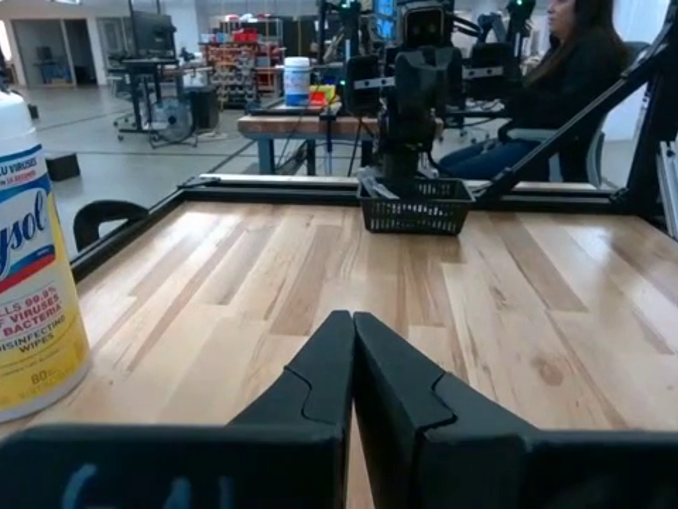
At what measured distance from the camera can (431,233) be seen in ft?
2.012

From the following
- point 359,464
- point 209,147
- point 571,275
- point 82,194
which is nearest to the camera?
point 359,464

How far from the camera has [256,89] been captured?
4.359 metres

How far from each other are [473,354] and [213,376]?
0.212 m

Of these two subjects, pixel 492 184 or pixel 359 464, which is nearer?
pixel 359 464

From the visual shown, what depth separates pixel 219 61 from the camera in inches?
169.82

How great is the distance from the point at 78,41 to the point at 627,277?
573.1cm

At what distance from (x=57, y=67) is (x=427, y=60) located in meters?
5.548

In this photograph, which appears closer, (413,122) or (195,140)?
(413,122)

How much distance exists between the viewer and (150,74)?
165.93 inches

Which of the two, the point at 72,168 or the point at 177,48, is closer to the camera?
the point at 72,168

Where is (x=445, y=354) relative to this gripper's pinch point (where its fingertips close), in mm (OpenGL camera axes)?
(83, -62, -272)

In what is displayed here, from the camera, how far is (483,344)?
15.53 inches

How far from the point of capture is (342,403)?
64 mm

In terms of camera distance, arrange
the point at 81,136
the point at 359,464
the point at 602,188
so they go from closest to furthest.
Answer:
1. the point at 359,464
2. the point at 602,188
3. the point at 81,136

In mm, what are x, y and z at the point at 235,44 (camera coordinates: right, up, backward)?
(-977, 1969, -4249)

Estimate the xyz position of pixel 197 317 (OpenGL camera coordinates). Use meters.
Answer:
(-0.136, -0.060, -0.431)

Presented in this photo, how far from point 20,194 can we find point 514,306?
41.7cm

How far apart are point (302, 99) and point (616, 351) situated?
139.2cm

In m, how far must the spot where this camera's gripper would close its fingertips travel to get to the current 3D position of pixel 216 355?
0.296

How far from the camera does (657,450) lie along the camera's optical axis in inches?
1.43

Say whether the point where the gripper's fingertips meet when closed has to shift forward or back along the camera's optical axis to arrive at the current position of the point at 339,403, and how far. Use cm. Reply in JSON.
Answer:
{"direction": "back", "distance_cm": 4.6}

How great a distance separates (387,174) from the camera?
0.673 metres

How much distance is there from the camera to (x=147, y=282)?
49.1 centimetres

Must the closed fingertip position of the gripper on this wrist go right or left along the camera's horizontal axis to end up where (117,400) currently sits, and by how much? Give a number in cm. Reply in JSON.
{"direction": "left", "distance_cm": 16.8}

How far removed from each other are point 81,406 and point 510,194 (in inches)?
25.22

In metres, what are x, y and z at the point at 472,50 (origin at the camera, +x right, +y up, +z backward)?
(0.153, 0.235, -0.534)
